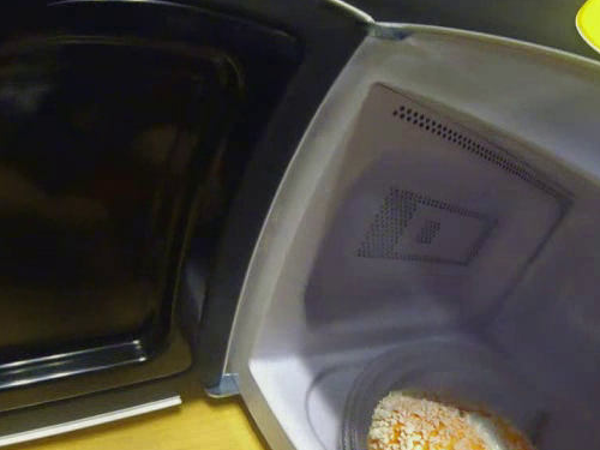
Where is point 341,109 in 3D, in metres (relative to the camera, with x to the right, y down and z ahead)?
(0.013, -0.055, 0.157)

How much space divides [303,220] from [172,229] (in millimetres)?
59

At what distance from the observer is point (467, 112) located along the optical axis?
0.340ft

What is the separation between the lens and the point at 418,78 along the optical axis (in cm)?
12.6

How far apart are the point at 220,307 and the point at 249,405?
7.1cm

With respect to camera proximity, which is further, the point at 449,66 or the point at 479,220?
the point at 479,220

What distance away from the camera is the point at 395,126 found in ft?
0.541

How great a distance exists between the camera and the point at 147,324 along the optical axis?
0.594 ft

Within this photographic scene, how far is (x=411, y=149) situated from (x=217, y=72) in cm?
10.1

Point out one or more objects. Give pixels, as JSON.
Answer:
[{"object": "turntable", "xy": [412, 389]}]

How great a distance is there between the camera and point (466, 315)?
28.1cm

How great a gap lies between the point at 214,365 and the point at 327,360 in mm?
69

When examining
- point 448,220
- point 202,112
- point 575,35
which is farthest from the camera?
point 575,35

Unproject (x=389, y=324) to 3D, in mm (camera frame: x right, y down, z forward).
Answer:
(58, 75, 240)

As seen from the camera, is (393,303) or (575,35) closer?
(393,303)

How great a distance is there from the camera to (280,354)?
209 millimetres

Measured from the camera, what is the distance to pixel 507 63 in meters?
0.092

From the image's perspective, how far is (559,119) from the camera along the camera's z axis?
7.5 cm
